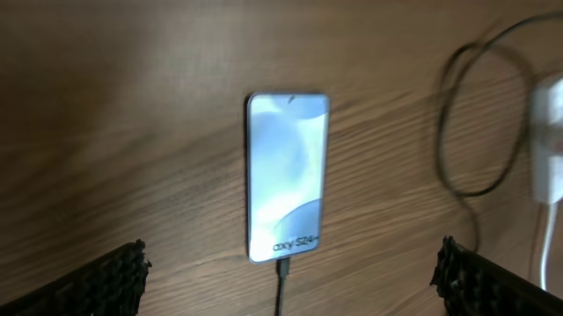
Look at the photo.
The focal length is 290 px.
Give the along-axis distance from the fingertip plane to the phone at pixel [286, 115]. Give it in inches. Approx. 6.4 inches
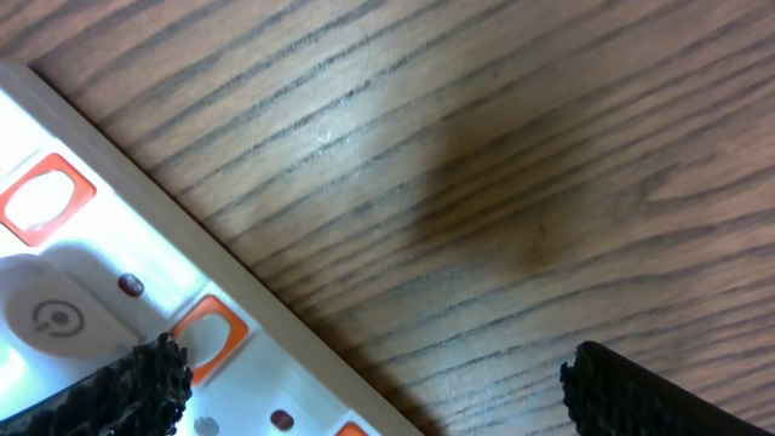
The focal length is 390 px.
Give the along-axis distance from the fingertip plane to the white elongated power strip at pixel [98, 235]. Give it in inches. Approx. 0.7 inches
